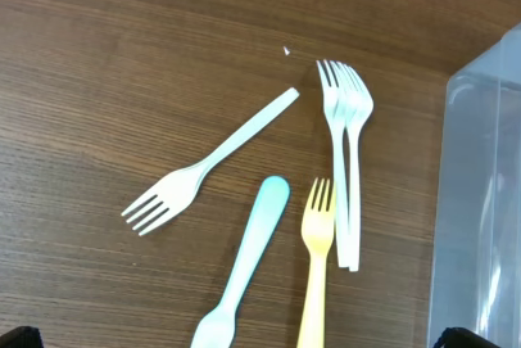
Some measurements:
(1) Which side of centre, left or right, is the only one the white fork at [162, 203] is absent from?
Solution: Right
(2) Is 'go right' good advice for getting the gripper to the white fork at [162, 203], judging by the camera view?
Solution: No
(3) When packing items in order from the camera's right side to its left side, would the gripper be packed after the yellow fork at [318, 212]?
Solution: Yes
